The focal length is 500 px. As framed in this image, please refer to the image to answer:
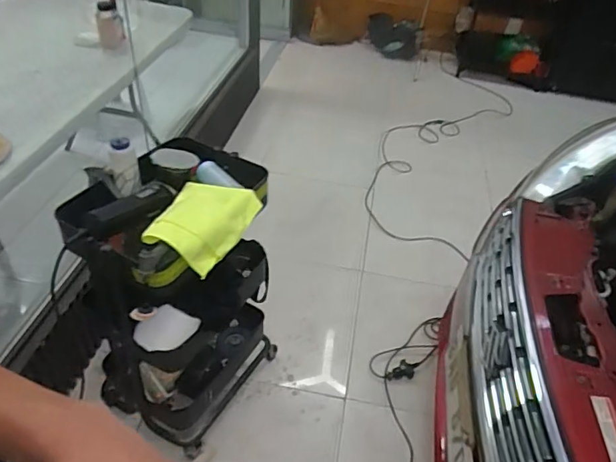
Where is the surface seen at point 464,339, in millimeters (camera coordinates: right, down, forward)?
(373, 258, 1176)

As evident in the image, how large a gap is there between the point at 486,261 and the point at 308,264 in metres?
1.02

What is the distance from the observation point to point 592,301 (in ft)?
3.15

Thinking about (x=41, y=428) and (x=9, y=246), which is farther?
(x=9, y=246)

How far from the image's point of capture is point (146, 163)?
3.902 ft

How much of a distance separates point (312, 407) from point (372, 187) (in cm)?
129.8

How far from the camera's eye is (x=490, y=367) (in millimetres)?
941

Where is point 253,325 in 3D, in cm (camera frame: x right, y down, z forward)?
(-17.5, 30.8, 163.4)

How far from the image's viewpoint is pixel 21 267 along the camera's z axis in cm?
208.7

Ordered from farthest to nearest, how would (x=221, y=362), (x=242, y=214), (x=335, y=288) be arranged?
(x=335, y=288) > (x=221, y=362) > (x=242, y=214)

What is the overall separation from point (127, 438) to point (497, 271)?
35.82 inches

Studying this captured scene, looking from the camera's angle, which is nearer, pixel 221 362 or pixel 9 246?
pixel 221 362

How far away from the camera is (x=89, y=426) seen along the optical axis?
1.134 feet

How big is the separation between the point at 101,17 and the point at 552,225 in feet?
5.89

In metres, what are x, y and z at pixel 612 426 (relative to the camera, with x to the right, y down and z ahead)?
(0.452, 0.291, 0.729)

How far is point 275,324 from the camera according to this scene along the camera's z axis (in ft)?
6.16

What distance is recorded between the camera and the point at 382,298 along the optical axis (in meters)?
2.04

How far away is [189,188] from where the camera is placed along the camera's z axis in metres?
1.15

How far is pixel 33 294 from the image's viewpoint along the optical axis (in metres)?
2.08

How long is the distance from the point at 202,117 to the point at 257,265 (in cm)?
162.8

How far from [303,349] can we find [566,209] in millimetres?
1028

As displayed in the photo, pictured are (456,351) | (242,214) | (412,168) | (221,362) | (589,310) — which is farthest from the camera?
(412,168)

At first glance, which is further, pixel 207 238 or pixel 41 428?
pixel 207 238
